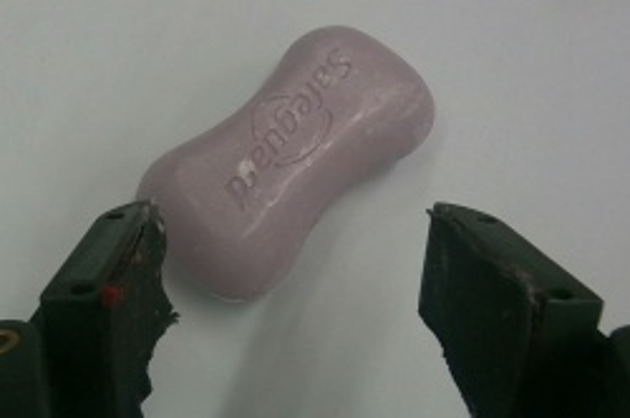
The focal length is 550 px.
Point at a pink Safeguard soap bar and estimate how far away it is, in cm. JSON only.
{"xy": [336, 119], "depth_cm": 15.3}
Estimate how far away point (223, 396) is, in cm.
15.8
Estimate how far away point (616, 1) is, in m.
0.197
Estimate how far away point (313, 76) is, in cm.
15.7
